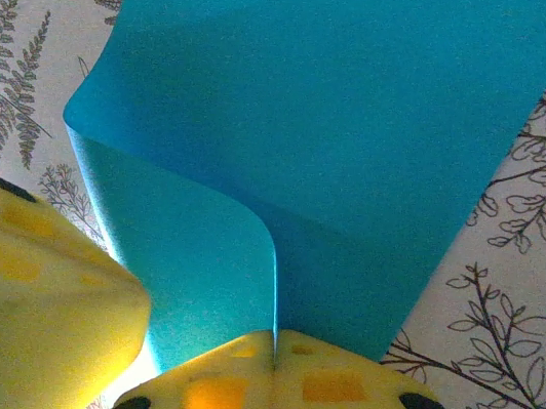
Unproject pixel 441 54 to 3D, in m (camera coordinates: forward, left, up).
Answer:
(0.073, -0.031, 0.028)

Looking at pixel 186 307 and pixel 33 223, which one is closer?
pixel 33 223

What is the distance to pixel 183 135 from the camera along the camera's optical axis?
99 millimetres

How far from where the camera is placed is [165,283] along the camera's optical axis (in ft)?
0.339

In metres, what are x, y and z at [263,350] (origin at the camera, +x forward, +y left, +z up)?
(0.080, 0.002, -0.029)

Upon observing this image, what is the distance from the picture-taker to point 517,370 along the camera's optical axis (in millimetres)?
74

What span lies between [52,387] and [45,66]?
99 mm

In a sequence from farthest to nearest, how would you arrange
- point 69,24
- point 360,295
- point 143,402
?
point 69,24 > point 360,295 > point 143,402

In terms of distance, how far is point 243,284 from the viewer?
0.094 meters

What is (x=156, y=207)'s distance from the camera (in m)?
0.103

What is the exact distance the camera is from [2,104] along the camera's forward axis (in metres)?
0.132

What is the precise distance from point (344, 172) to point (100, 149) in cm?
6.9

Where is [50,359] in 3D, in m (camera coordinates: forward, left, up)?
(0.060, 0.034, -0.023)

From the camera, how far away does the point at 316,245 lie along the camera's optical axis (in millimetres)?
87

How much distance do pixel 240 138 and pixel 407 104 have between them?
0.037 metres

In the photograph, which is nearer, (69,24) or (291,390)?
(291,390)

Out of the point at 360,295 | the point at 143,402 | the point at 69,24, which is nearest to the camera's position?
the point at 143,402

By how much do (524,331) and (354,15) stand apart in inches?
2.67

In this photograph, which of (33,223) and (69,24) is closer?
(33,223)

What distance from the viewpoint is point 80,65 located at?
0.114m

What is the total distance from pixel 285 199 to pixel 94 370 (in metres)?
0.050

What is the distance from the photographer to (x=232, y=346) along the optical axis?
0.081 metres

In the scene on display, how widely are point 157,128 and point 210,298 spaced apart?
45 mm
